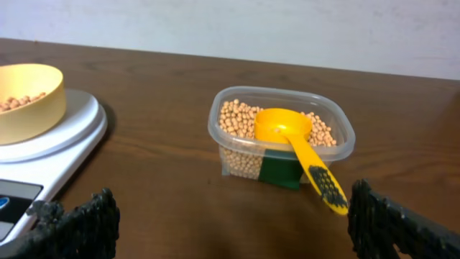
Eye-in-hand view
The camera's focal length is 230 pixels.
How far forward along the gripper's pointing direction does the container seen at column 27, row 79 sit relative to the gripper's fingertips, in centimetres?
Approximately 23.1 centimetres.
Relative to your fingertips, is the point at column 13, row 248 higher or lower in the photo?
The point at column 13, row 248 is lower in the photo.
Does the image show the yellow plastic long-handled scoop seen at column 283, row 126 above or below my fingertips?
The yellow plastic long-handled scoop seen at column 283, row 126 appears above the fingertips in the image.
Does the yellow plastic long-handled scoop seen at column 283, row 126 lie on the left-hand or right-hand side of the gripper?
Going by the photo, right.
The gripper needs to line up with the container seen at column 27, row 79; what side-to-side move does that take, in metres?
Roughly 0.266 metres left for the container seen at column 27, row 79.
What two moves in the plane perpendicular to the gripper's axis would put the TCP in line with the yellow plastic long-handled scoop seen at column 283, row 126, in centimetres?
In the gripper's frame, pointing the fingers straight at the yellow plastic long-handled scoop seen at column 283, row 126 calls for a shift of 6.9 centimetres right and 4.9 centimetres down.
